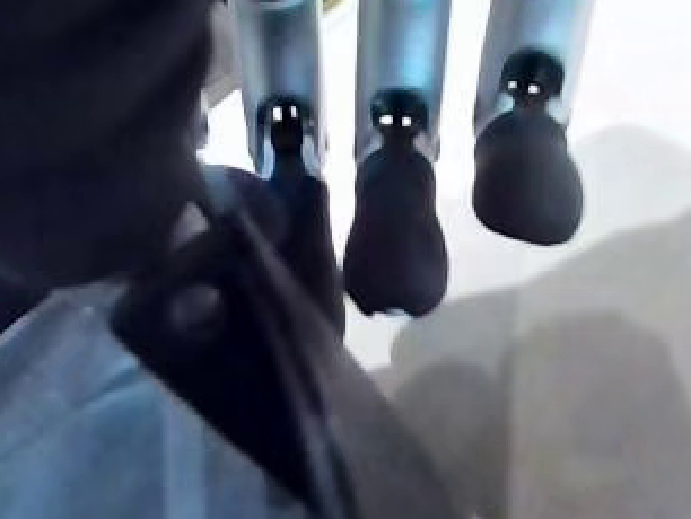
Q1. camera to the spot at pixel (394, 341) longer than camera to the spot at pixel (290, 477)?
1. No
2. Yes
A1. 2.

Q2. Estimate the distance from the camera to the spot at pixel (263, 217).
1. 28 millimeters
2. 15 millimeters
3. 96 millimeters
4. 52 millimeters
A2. 3.

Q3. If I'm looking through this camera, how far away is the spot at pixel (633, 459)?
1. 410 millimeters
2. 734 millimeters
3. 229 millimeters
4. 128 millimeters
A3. 4.

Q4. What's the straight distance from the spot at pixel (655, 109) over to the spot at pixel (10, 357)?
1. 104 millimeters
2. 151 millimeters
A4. 2.

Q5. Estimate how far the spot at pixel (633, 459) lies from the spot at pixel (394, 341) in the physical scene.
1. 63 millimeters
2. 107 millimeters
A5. 1.

